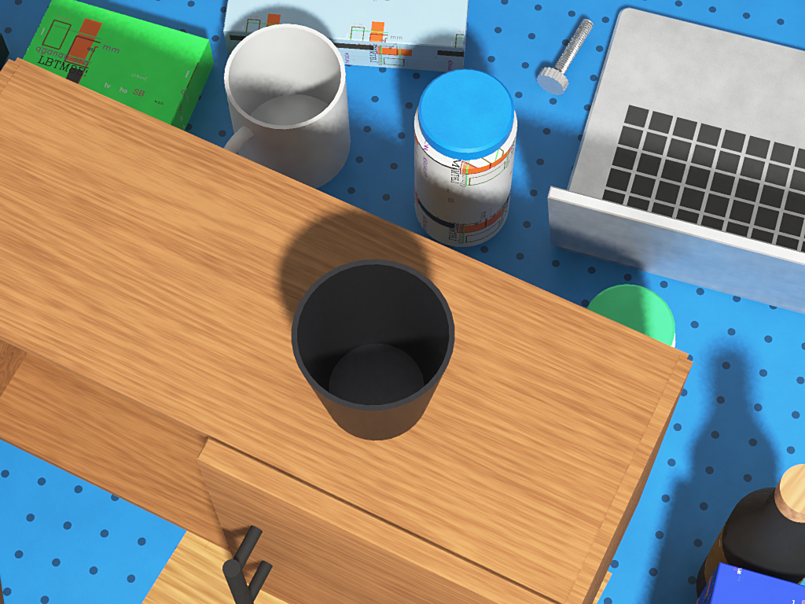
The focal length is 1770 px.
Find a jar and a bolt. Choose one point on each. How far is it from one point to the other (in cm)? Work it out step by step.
Jar: at (464, 156), depth ≈ 120.2 cm
Bolt: at (556, 74), depth ≈ 136.5 cm
Offset across the image ≈ 10.8 cm
Depth offset = 136.5 - 120.2 = 16.3 cm
Total distance = √(offset across the image² + depth offset²) = √(10.8² + 16.3²) = 19.6 cm
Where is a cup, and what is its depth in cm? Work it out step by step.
Position in the image: (373, 345)
Opposite edges: (332, 417), (407, 265)
Size in the image = √((407 - 332)² + (417 - 265)²) = 169 px
Actual size ≈ 9.0 cm
Distance = focal length · actual size / size in the image = 1770 · 9.0 / 169 = 94.3 cm
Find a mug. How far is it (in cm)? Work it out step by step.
Position in the image: (289, 93)
Opposite edges: (229, 106), (347, 106)
Size in the image = 347 - 229 = 118 px
Actual size ≈ 8.6 cm
Distance = focal length · actual size / size in the image = 1770 · 8.6 / 118 = 129.0 cm
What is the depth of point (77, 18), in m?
1.373
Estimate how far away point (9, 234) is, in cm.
103.9
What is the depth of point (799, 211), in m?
1.329
